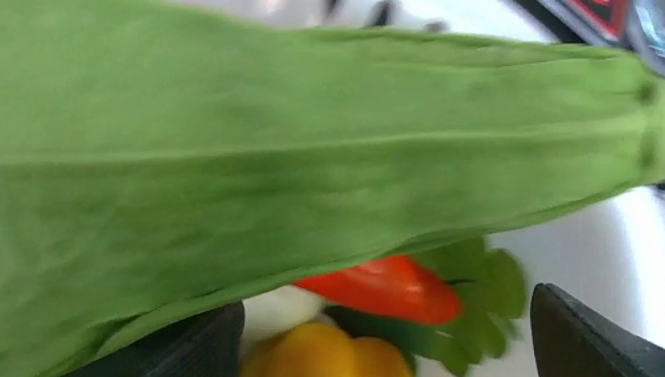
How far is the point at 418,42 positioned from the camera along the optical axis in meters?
0.114

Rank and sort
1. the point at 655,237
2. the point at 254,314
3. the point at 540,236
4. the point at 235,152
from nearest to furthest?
the point at 235,152 < the point at 655,237 < the point at 540,236 < the point at 254,314

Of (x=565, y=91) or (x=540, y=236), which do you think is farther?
(x=540, y=236)

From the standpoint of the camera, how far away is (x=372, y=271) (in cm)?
17.4

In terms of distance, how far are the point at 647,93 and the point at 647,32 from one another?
18.7cm

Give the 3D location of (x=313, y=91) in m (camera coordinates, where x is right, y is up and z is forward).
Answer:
(-0.003, 0.017, 0.104)

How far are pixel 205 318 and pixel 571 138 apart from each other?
0.266 feet

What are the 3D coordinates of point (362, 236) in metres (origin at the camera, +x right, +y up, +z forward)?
(0.006, -0.009, 0.104)

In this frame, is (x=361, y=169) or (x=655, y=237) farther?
(x=655, y=237)

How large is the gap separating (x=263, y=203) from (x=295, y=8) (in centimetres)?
5.4

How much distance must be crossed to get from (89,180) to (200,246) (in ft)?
0.066

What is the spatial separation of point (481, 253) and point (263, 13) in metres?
0.096

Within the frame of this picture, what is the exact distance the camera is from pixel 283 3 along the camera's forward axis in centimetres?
13.1

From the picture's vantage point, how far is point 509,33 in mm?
131

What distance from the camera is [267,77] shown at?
0.104 metres

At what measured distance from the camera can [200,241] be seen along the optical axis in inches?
3.90

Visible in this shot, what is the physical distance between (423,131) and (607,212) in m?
0.063

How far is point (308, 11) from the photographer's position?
0.431 ft

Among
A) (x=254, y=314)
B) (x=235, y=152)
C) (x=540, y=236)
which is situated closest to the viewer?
(x=235, y=152)

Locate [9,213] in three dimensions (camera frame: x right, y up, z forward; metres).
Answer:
(-0.050, -0.004, 0.094)

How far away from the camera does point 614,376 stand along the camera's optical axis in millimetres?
87

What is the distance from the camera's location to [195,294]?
0.101m
